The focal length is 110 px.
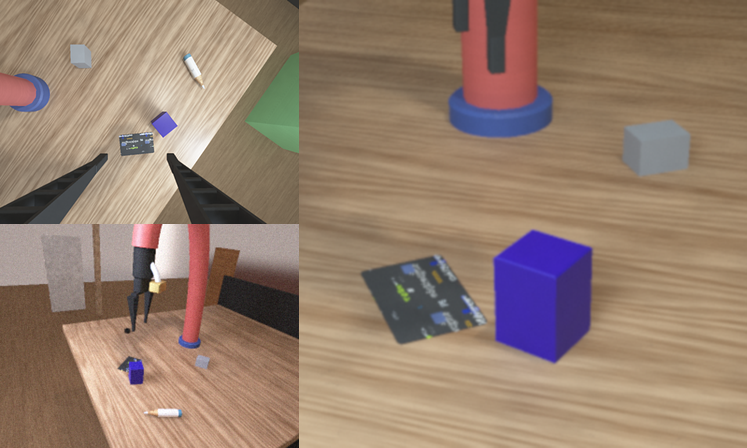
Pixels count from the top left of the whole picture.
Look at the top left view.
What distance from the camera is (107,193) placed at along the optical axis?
27.0cm

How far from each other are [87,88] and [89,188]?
25.5cm

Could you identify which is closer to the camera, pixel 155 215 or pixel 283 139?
pixel 155 215

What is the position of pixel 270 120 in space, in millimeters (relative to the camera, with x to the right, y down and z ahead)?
(1019, 69, 885)

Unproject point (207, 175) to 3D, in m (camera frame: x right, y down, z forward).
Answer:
(0.610, 0.669, 1.104)

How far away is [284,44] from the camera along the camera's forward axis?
1.100 meters

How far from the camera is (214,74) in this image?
0.889ft

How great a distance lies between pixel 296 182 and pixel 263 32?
64.06 inches

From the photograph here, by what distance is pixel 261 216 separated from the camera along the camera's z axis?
112.2 cm

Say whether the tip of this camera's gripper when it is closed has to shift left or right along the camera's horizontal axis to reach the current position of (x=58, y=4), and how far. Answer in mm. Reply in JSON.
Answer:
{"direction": "left", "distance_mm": 212}

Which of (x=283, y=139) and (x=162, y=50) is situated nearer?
(x=162, y=50)

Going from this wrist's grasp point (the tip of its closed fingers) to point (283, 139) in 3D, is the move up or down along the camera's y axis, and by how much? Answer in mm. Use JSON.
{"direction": "down", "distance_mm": 206}

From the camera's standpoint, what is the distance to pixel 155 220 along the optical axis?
1100mm

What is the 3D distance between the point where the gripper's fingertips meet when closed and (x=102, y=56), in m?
0.263

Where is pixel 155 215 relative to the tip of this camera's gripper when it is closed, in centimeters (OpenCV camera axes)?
(2.8, 21.9, 15.9)

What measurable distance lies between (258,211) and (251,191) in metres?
0.231

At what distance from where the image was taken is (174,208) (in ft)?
3.615

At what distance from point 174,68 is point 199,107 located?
0.391ft

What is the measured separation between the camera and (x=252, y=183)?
43.88 inches

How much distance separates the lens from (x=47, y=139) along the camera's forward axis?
0.265 meters

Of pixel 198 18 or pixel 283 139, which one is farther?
pixel 283 139

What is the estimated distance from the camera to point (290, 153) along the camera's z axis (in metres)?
1.118

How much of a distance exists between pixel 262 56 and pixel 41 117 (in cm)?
58.5

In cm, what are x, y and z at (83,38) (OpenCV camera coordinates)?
(-16.4, -18.4, 26.3)

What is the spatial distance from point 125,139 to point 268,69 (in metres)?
1.631
